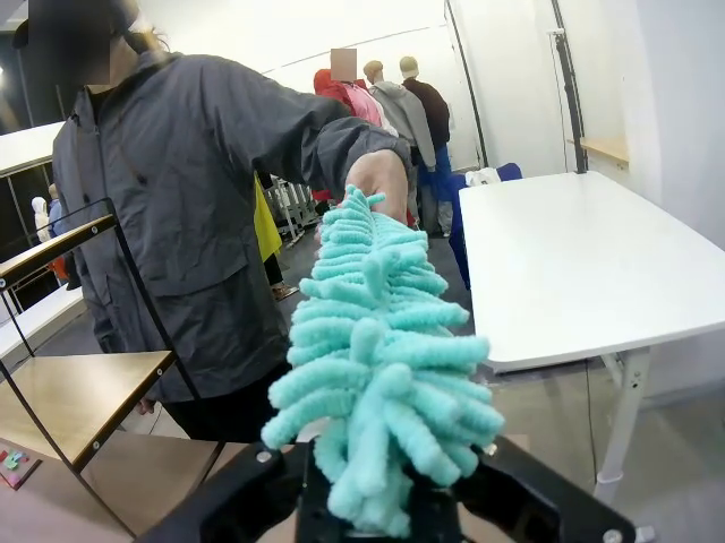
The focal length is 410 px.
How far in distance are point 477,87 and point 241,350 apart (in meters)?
3.14

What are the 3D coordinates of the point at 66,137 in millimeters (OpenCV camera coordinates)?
(-554, -270, 583)

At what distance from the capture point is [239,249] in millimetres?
653

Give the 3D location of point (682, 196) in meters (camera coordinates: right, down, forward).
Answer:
(1.034, -0.278, 1.014)

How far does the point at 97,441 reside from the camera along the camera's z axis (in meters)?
0.32

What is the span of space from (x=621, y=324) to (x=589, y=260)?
0.24 metres

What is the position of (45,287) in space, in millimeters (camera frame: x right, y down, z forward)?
(-5549, 104, 5603)

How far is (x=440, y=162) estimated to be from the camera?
311.8 centimetres

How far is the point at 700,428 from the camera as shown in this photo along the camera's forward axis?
1.10 m

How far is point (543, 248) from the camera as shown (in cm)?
85.2

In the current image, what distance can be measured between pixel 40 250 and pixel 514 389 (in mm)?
1705

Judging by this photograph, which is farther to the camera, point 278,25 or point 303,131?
point 278,25

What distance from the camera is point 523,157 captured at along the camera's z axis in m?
3.21

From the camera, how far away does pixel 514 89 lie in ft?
9.78

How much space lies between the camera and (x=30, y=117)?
17.092ft

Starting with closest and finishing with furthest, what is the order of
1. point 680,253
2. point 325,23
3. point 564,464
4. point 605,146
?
1. point 680,253
2. point 564,464
3. point 605,146
4. point 325,23

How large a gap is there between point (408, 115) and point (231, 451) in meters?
2.85

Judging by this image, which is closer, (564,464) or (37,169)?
(564,464)

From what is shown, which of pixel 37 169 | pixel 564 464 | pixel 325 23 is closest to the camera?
pixel 564 464

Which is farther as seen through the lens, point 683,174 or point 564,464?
point 564,464

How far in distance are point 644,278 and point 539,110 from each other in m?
2.96

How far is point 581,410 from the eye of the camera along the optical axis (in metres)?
1.39

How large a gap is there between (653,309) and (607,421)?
1.00 metres
